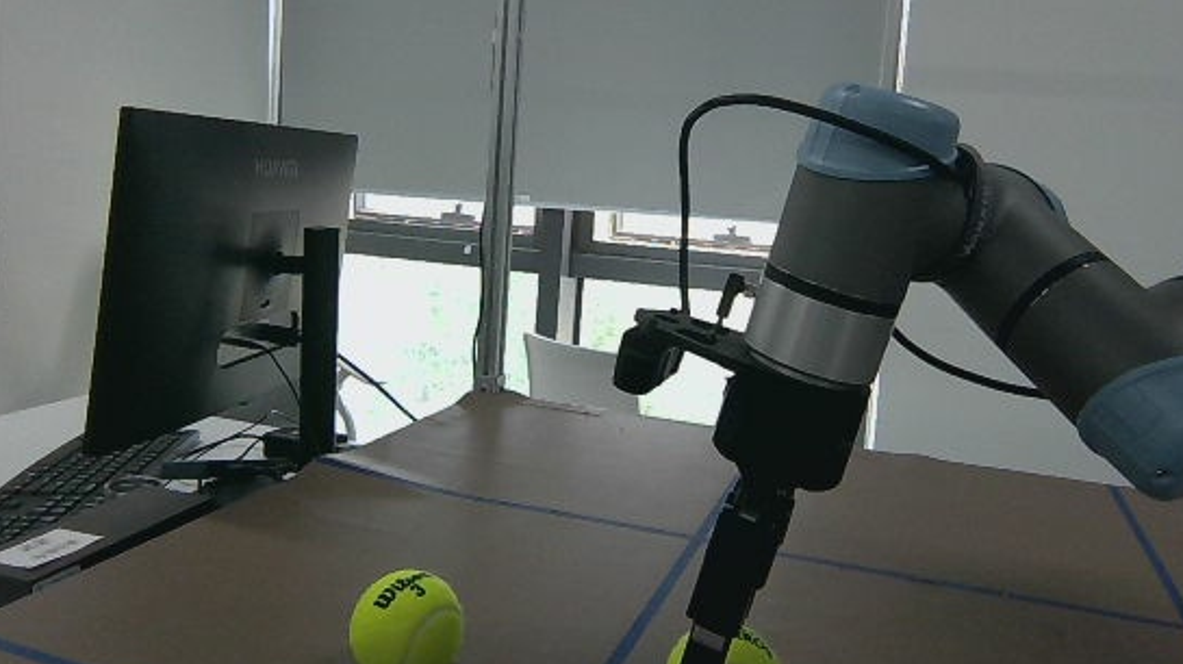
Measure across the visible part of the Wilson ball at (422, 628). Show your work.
Real size ≈ 6.7 cm
Edge pixels: (350, 628), (463, 628)
Size in pixels = 463 - 350 = 113 px
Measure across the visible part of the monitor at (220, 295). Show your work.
Real size ≈ 30.9 cm
Edge pixels: (207, 415), (239, 121)
Size in pixels = sqrt((239 - 207)^2 + (415 - 121)^2) = 296 px
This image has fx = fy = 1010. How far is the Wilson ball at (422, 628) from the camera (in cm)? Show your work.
Depth = focal length * real size / size in pixels = 1010 * 6.7 / 113 = 59.9 cm
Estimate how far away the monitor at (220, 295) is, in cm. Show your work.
Depth = focal length * real size / size in pixels = 1010 * 30.9 / 296 = 105.4 cm
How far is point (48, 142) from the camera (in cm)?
218.3
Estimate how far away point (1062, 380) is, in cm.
55.4
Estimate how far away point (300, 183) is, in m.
1.212
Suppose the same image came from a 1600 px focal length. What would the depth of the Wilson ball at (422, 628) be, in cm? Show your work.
Depth = focal length * real size / size in pixels = 1600 * 6.7 / 113 = 94.9 cm
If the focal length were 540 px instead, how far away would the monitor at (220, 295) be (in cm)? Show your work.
Depth = focal length * real size / size in pixels = 540 * 30.9 / 296 = 56.4 cm
